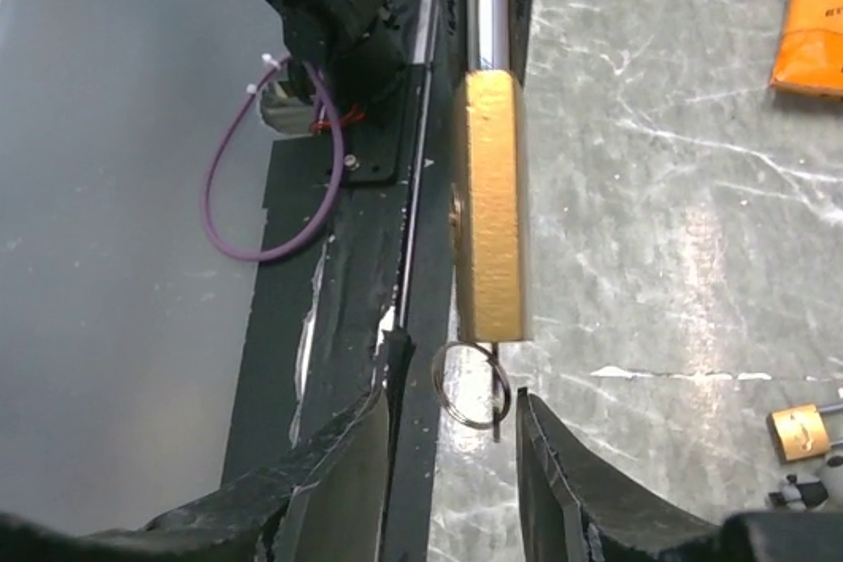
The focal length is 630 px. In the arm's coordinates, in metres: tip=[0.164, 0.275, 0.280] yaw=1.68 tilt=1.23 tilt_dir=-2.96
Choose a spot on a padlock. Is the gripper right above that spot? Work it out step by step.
Padlock: pixel (799, 431)
Going straight down, the gripper lands at: (549, 501)
Error right in the image ≈ 0.151 m
Error up in the image ≈ 0.038 m
Image right, in the arm's axes = (cos(yaw), sin(yaw)) = (cos(1.68), sin(1.68)) = (-0.109, 0.994)
Image up, in the arm's axes = (-sin(yaw), cos(yaw)) = (-0.994, -0.109)
Move = error right × image right + error up × image up = 0.151 × (-0.109, 0.994) + 0.038 × (-0.994, -0.109) = (-0.054, 0.146) m
Target = tip + move = (0.164, 0.275) + (-0.054, 0.146) = (0.110, 0.421) m
Length of the move = √((-0.054)² + 0.146²) = 0.156 m
Lined up (within 0.02 m)? 0.156 ≥ 0.02, so no
